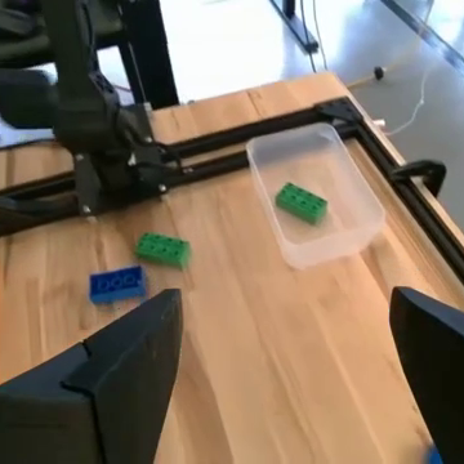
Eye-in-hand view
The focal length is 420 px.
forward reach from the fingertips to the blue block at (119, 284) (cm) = 35.6
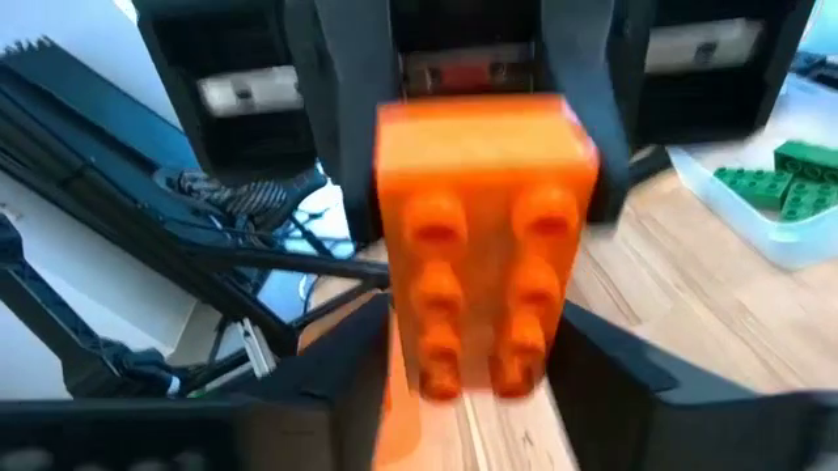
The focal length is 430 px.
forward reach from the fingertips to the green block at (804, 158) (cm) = 29.2
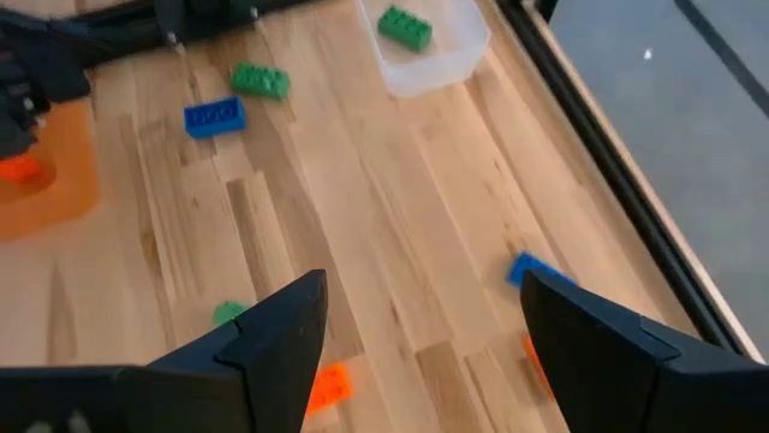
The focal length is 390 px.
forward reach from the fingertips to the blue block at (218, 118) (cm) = 37.3
